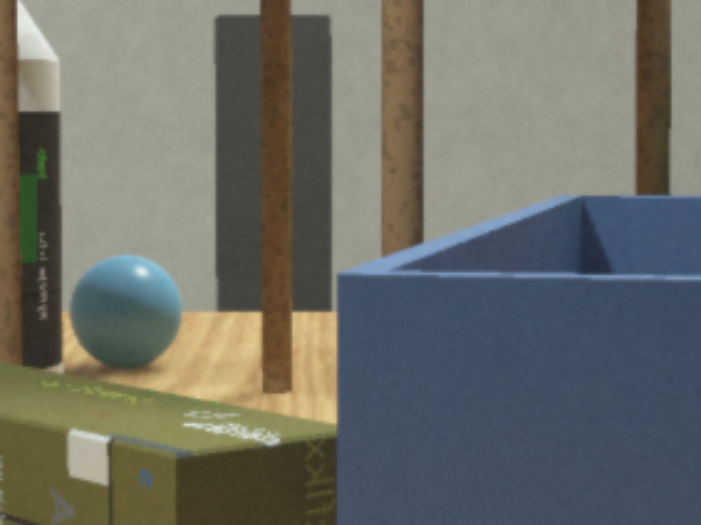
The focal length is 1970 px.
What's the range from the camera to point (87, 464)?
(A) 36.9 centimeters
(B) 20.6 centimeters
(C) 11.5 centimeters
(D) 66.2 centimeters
A
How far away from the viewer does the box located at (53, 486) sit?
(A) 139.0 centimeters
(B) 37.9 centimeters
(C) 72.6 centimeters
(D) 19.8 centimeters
B
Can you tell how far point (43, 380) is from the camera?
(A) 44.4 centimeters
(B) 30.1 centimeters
A
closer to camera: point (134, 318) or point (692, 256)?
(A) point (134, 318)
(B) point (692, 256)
B
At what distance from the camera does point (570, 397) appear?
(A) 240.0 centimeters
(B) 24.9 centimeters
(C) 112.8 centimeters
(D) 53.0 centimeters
B
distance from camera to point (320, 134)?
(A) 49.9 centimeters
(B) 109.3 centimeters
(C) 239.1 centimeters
C
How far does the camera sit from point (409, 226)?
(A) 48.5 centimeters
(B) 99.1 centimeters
A
